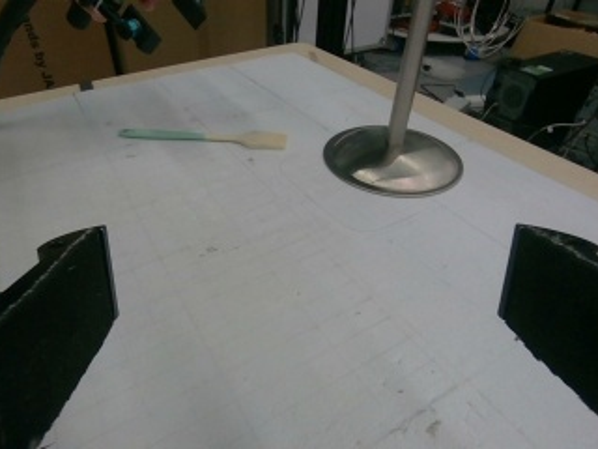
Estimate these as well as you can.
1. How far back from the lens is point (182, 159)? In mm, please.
437
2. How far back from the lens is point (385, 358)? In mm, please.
258
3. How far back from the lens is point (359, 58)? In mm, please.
2594
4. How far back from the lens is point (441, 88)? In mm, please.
2307
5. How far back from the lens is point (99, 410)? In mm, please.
221
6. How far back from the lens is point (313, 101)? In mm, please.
565
